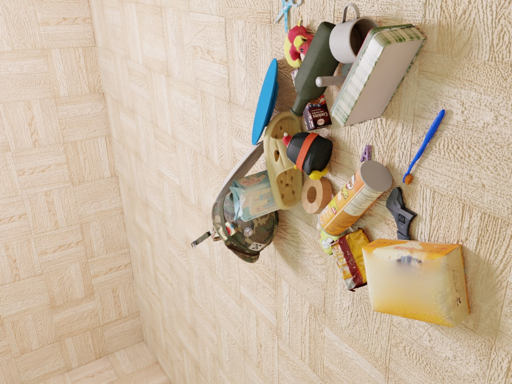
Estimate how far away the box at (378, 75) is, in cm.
91.0
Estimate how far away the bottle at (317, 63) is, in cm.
105.0
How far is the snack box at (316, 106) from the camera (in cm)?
113.7
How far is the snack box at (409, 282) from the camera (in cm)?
96.4
